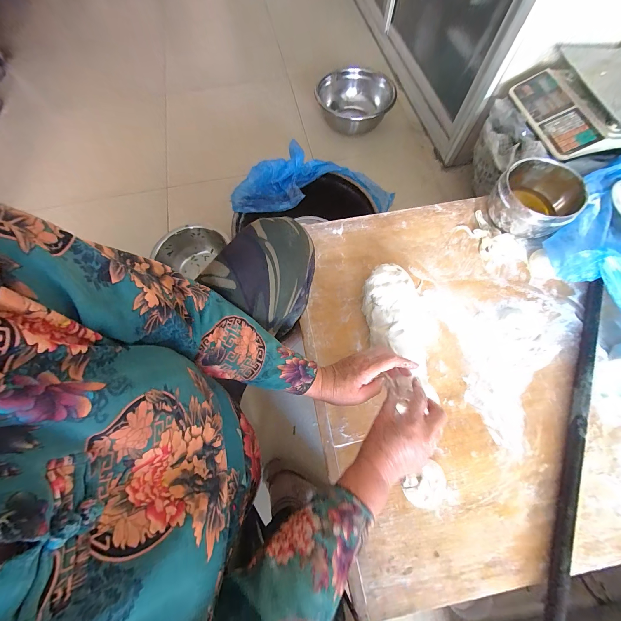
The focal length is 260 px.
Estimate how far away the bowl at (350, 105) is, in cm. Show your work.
Endpoints: (315, 98), (397, 98)
Actual size ≈ 34.4 cm
Apparent size = 397 − 315 = 82 px
Depth = focal length × actual size ÷ apparent size = 260 × 34.4 ÷ 82 = 109.1 cm
